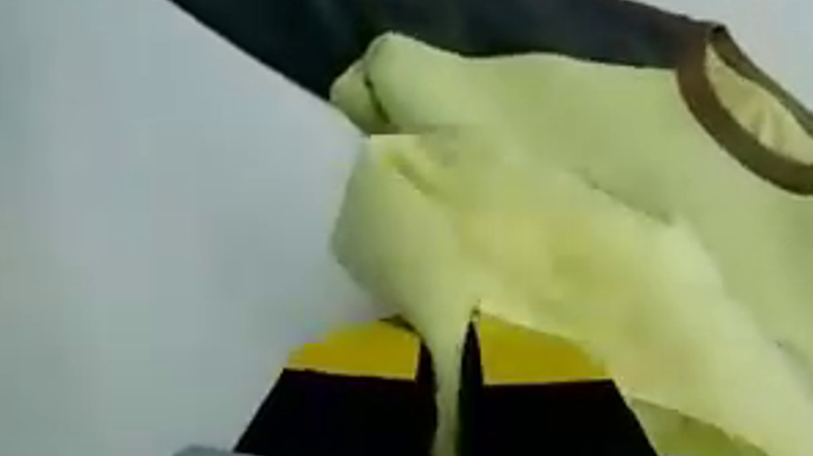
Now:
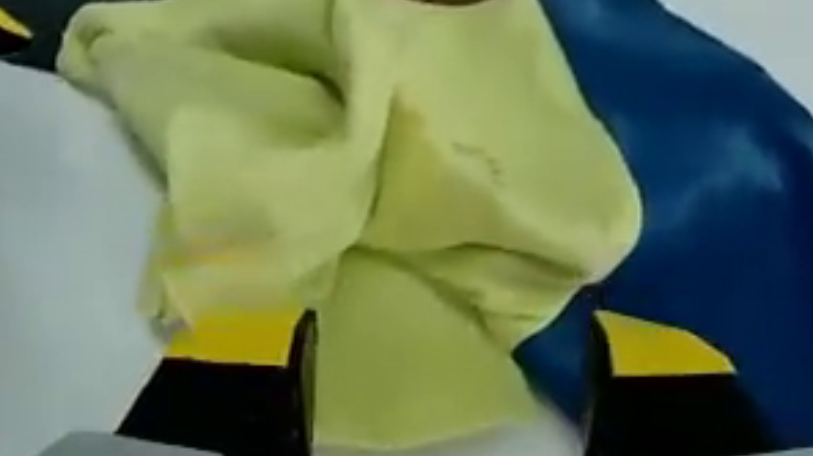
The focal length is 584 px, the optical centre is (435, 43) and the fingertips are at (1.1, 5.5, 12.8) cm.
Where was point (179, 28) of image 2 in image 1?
[488, 101]
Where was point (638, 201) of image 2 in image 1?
out of view
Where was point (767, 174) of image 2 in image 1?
out of view
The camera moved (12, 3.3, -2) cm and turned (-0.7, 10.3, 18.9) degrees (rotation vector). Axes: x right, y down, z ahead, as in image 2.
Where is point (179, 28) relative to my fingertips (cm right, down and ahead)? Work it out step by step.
Same point in image 1: (488, 101)
Lens distortion: too large to triangulate
Estimated depth ≈ 25.7 cm
Right of the camera ≈ -12.1 cm
Down from the camera ≈ -0.7 cm
Offset = (right, down, depth) − fingertips = (-12.1, -0.7, 25.7) − (1.1, 5.5, 12.8) = (-13.2, -6.2, 12.9) cm
Between the fingers? no
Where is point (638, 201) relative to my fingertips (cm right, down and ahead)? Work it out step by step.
Same point in image 1: out of view, so can't triangulate
Estimated depth ≈ 16.2 cm
Right of the camera ≈ 6.0 cm
Down from the camera ≈ 4.7 cm
Offset = (right, down, depth) − fingertips = (6.0, 4.7, 16.2) − (1.1, 5.5, 12.8) = (4.9, -0.8, 3.4) cm
Between the fingers? no
